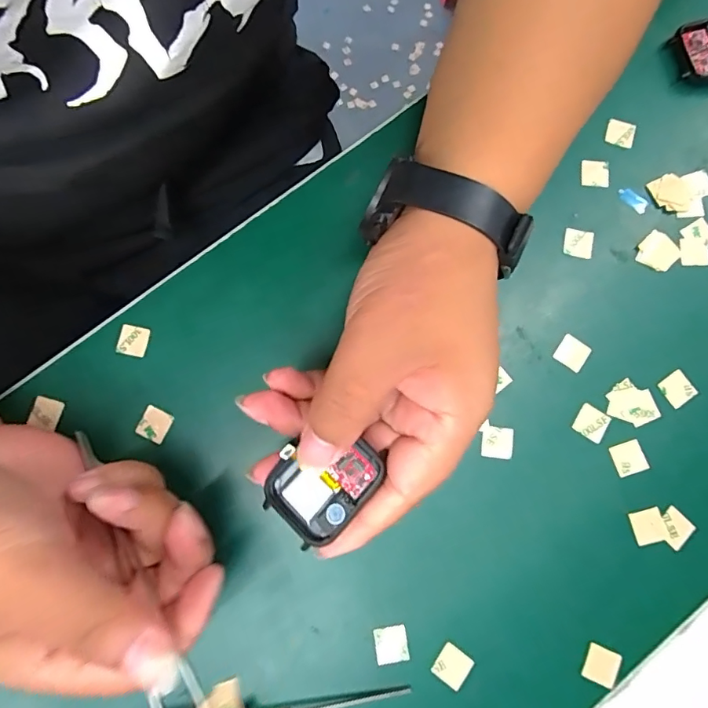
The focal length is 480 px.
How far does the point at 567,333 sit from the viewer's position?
25.2 cm

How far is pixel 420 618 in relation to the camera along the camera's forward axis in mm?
249

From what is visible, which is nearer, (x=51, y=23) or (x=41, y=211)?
(x=51, y=23)

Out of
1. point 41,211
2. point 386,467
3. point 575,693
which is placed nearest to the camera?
point 386,467

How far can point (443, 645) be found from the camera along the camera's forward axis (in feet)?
0.81

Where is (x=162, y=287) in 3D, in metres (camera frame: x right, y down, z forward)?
(-0.105, -0.039, 0.270)

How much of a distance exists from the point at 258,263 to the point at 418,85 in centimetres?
93.6

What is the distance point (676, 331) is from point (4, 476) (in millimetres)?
320

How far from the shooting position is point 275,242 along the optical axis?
0.879 ft

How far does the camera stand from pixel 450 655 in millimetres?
246

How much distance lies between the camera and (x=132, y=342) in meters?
0.27

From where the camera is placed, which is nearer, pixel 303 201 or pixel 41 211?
pixel 303 201

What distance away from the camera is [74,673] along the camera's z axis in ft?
0.66

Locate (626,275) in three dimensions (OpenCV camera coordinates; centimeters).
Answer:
(15.1, -4.4, 25.4)

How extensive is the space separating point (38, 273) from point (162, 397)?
9.94 inches

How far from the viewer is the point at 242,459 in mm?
265

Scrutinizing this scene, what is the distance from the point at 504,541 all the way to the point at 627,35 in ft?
0.84

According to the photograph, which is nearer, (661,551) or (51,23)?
(51,23)

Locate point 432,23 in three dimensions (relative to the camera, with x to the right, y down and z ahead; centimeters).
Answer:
(18.0, -76.1, 101.3)

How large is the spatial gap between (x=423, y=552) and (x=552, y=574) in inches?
2.53

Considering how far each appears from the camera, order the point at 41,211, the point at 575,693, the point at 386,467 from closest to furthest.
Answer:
the point at 386,467, the point at 575,693, the point at 41,211

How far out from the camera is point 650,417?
9.70 inches

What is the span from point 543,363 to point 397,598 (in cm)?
14.0
